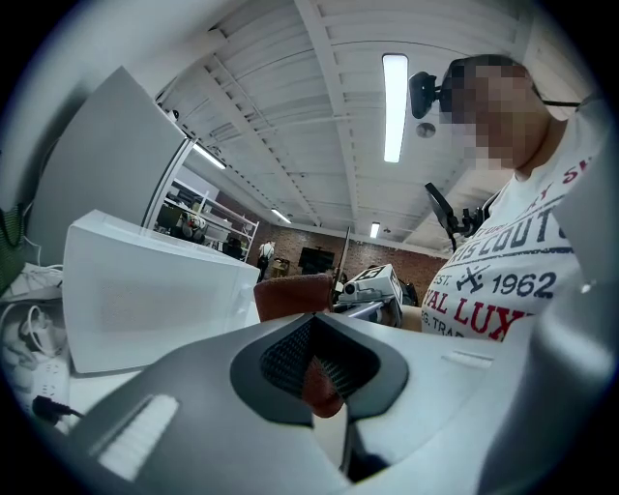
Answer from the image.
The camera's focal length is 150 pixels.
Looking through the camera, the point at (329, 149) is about 216 cm away.
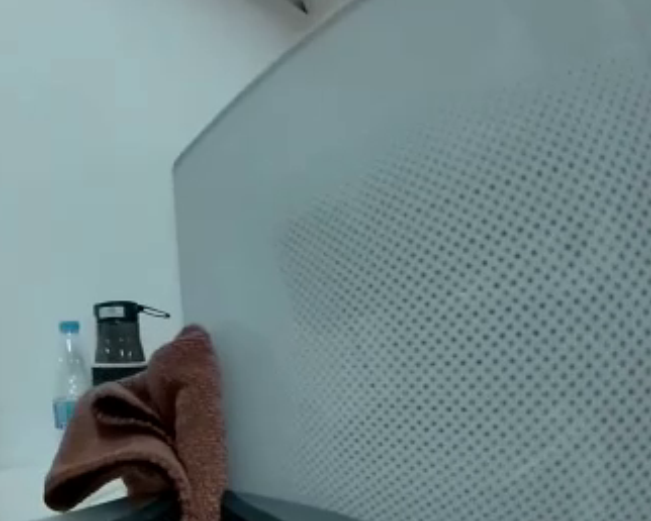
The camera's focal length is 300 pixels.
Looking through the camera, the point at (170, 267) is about 55 cm away.
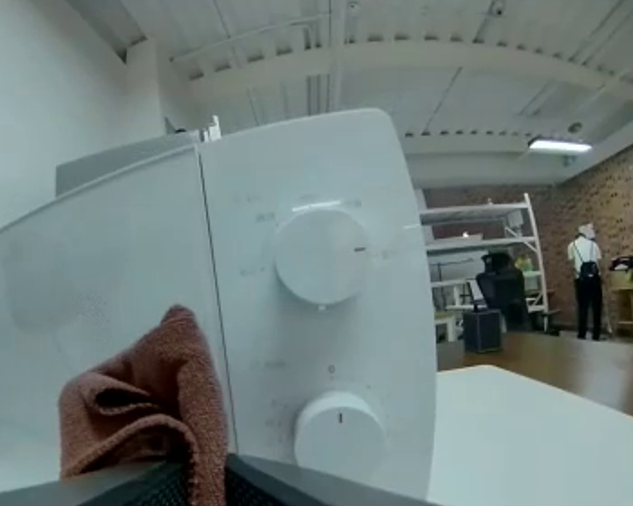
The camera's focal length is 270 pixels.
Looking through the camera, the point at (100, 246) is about 12 cm away.
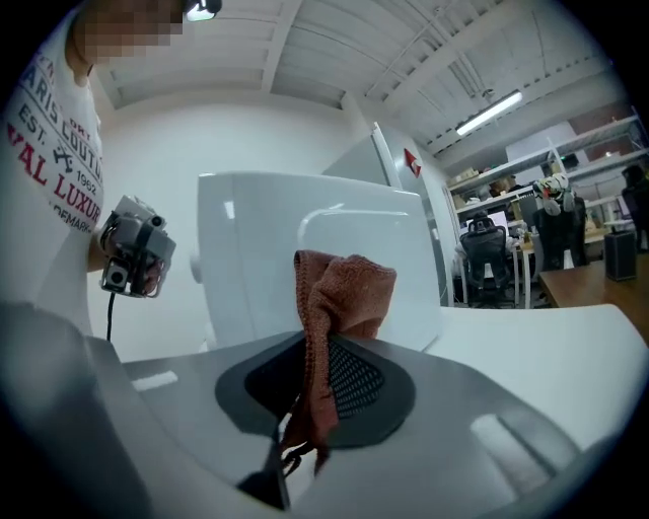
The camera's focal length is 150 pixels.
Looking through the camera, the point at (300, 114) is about 120 cm away.
